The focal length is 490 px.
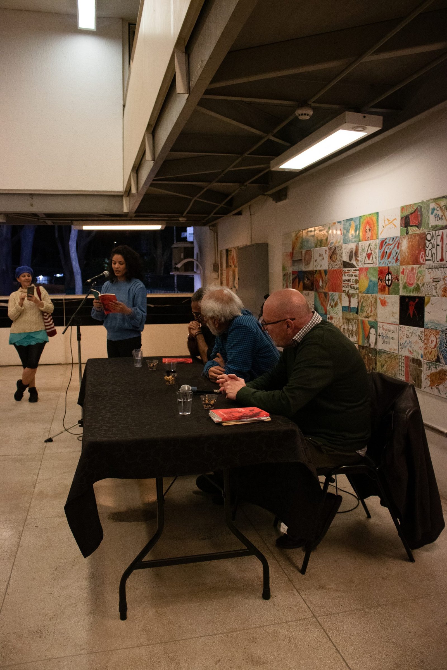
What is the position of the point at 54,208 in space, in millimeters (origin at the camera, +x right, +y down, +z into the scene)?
(-2264, -1696, 6566)

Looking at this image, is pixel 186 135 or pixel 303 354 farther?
pixel 186 135

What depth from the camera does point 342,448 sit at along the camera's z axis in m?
2.55

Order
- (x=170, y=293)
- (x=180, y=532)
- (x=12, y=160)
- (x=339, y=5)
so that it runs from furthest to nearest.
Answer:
(x=170, y=293)
(x=12, y=160)
(x=180, y=532)
(x=339, y=5)

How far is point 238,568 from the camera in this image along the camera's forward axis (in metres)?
2.55

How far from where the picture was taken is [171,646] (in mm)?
1998

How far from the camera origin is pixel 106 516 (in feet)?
10.4

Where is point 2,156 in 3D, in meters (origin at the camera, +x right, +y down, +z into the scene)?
(-2.73, -2.21, 6.07)

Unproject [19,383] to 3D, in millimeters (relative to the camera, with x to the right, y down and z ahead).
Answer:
(-2537, 602, 6090)

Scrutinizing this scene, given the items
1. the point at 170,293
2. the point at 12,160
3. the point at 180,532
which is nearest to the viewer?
the point at 180,532

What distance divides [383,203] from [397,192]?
0.19 m

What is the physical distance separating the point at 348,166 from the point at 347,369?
2.56 meters

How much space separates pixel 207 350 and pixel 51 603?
2.42m

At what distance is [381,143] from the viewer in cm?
384

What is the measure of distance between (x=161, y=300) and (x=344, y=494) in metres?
6.56

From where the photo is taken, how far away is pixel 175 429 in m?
2.19

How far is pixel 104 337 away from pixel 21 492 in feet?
19.0

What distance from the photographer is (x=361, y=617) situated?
2160 millimetres

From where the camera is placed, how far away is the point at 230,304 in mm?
3152

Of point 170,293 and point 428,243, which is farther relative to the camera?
point 170,293

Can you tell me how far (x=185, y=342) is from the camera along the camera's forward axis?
958 centimetres

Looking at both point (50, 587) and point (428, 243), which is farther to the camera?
point (428, 243)

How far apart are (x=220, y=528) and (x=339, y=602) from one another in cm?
88
